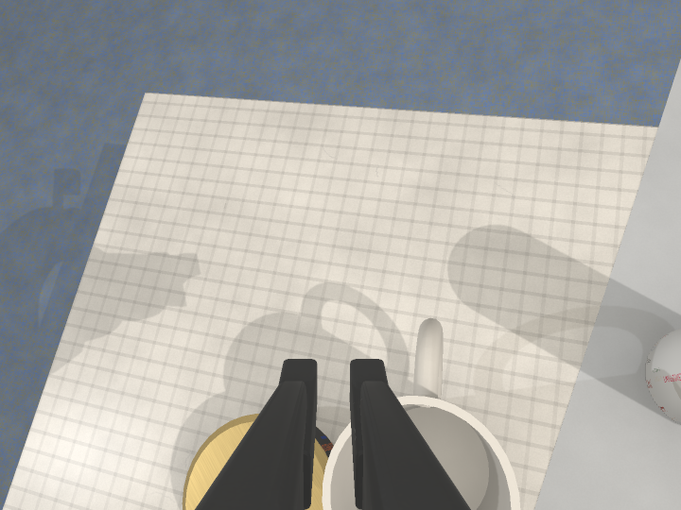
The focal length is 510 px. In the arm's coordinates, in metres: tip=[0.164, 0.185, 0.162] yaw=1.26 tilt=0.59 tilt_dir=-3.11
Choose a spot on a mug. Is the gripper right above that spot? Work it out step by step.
Mug: at (440, 436)
Going straight down, the gripper lands at: (400, 398)
Gap right in the picture ≈ 0.021 m
Gap up in the picture ≈ -0.020 m
Picture right, in the arm's axes = (cos(yaw), sin(yaw)) = (cos(1.26), sin(1.26)) = (0.306, 0.952)
Picture up, in the arm's axes = (-sin(yaw), cos(yaw)) = (-0.952, 0.306)
Move = gap right × picture right + gap up × picture up = 0.021 × (0.306, 0.952) + (-0.020) × (-0.952, 0.306) = (0.025, 0.014) m
Goal = tip + move = (0.164, 0.185) + (0.025, 0.014) = (0.189, 0.199) m
Distance to move = √(0.025² + 0.014²) = 0.029 m
Lined up (within 0.02 m)? 0.029 ≥ 0.02, so no
